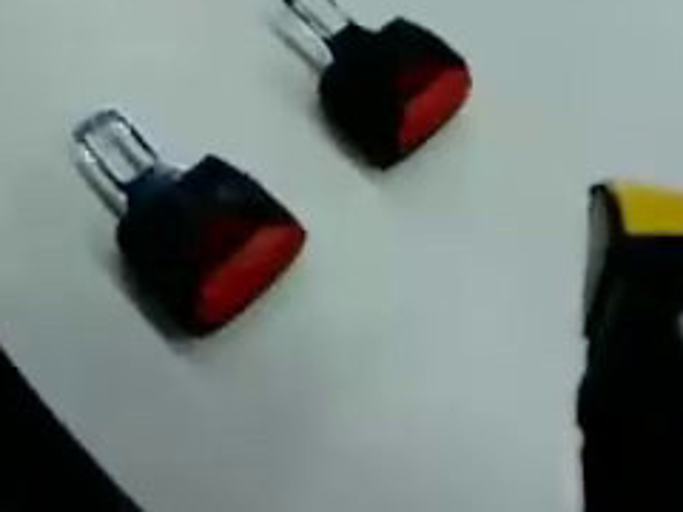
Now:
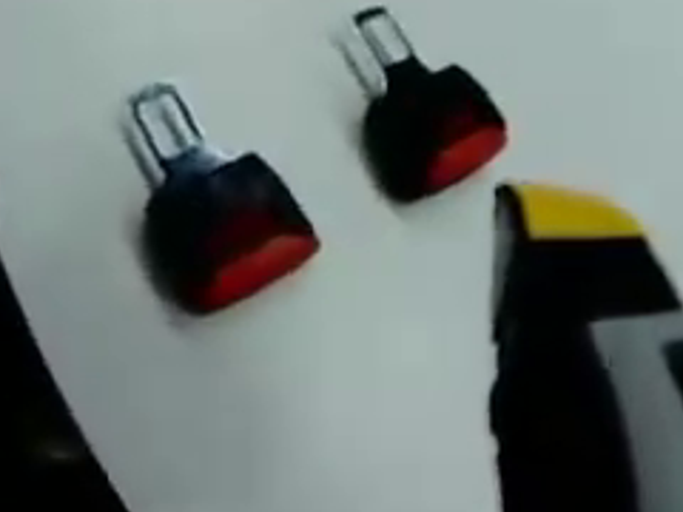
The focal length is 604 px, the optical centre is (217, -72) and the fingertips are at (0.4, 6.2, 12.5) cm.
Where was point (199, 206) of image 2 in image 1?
[171, 223]
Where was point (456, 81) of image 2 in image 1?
[403, 33]
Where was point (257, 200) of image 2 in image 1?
[230, 204]
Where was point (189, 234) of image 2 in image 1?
[168, 254]
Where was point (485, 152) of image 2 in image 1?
[453, 97]
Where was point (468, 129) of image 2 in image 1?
[428, 78]
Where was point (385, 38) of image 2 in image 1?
[320, 11]
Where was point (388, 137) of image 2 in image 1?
[348, 108]
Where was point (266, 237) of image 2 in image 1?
[248, 239]
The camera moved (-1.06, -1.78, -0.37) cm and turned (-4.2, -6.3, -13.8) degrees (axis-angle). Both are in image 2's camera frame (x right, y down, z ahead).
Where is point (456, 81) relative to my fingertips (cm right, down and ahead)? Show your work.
In image 1: (403, 33)
Lens distortion: too large to triangulate
Depth by eye ≈ 23.3 cm
Right of the camera ≈ 10.0 cm
Down from the camera ≈ 6.4 cm
Offset = (right, down, depth) − fingertips = (10.0, 6.4, 23.3) − (0.4, 6.2, 12.5) = (9.6, 0.2, 10.8) cm
Is that point where the fingertips would close? no
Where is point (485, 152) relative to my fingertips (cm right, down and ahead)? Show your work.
In image 1: (453, 97)
Lens distortion: too large to triangulate
Depth by eye ≈ 21.8 cm
Right of the camera ≈ 11.0 cm
Down from the camera ≈ 9.2 cm
Offset = (right, down, depth) − fingertips = (11.0, 9.2, 21.8) − (0.4, 6.2, 12.5) = (10.6, 3.0, 9.3) cm
Is that point where the fingertips would close? no
